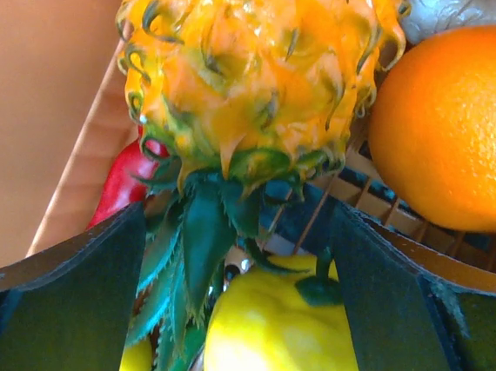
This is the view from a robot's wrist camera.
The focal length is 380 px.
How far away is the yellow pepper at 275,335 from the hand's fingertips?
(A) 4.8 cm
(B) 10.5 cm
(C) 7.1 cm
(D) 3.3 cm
A

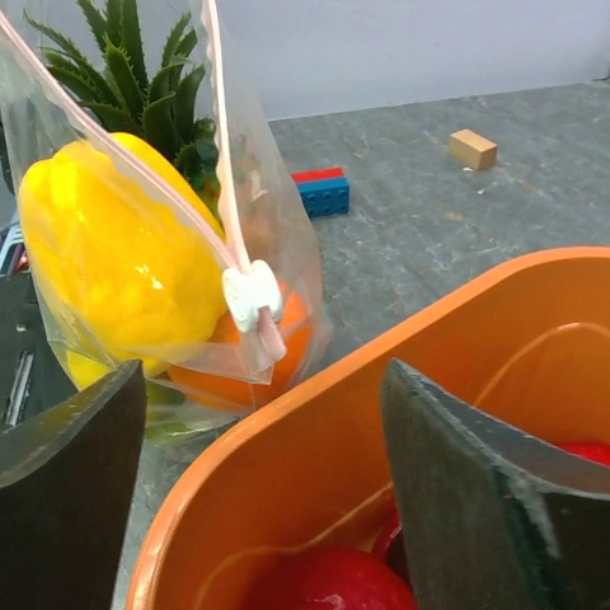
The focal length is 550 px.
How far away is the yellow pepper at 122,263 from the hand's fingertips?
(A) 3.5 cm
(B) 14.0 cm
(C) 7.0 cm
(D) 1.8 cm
C

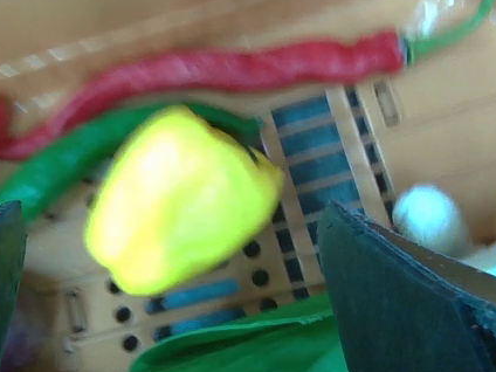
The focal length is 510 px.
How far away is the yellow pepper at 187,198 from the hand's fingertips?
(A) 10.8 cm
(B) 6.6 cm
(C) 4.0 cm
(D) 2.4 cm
B

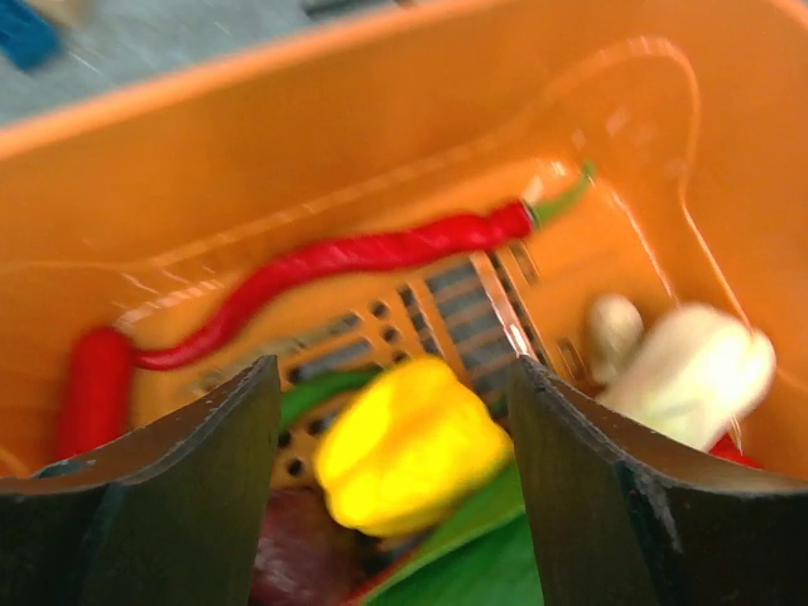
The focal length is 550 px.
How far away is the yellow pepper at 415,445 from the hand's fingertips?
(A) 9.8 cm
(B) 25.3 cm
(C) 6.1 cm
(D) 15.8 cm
A

